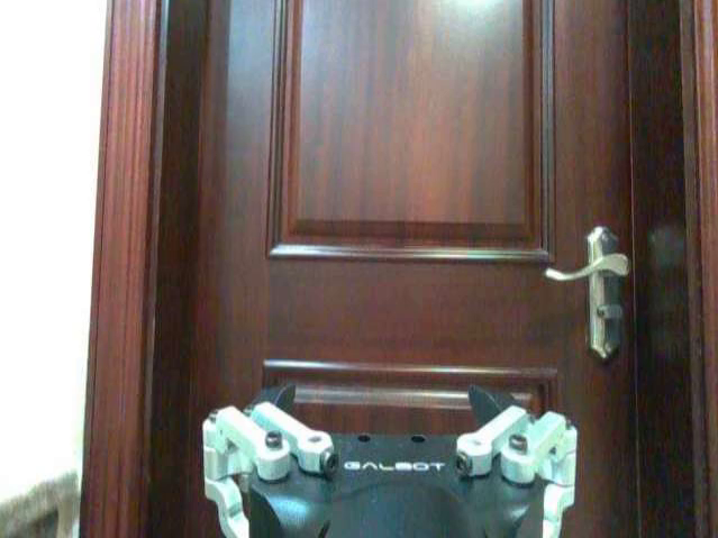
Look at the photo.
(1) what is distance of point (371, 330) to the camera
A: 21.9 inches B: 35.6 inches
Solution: A
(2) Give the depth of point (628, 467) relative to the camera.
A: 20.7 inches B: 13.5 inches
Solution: A
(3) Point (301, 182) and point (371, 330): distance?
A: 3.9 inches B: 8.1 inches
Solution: B
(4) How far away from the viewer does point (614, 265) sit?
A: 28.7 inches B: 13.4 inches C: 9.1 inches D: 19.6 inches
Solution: D
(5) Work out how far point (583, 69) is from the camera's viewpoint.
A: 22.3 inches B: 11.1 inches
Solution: A
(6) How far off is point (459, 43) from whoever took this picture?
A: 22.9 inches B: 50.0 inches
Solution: A
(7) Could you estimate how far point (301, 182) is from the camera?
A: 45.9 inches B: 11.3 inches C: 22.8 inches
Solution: C
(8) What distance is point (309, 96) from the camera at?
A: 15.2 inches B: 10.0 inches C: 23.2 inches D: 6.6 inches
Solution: C
